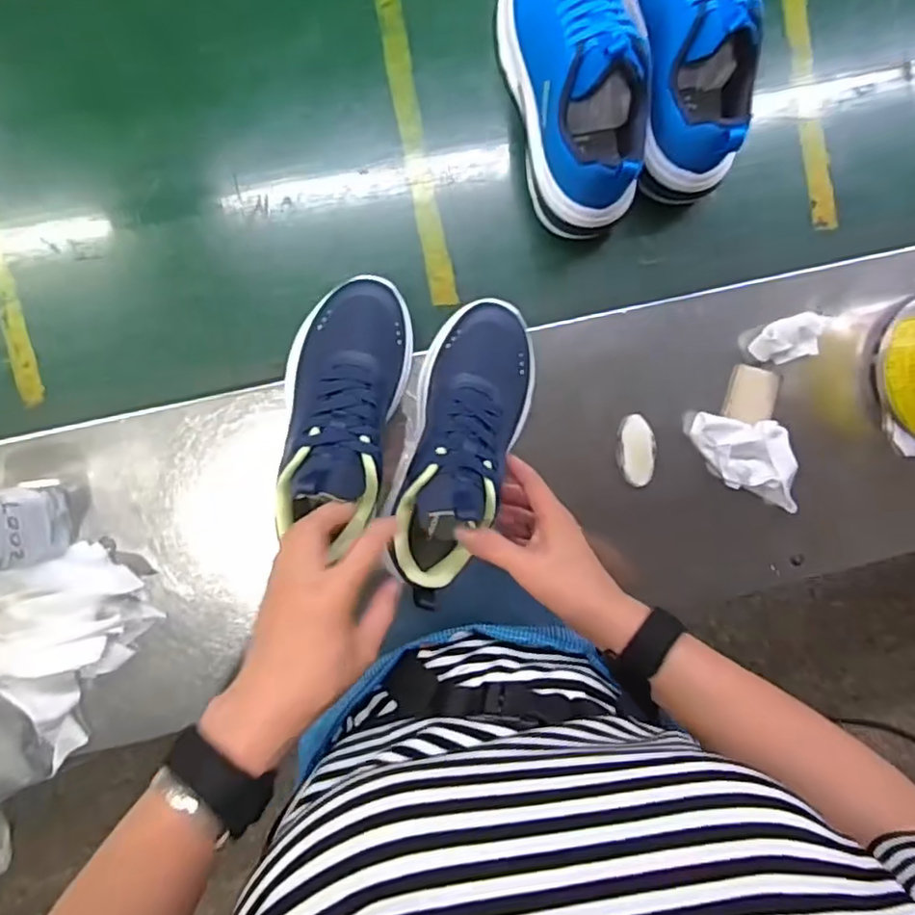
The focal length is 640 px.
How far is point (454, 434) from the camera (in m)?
0.432
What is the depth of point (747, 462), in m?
0.527
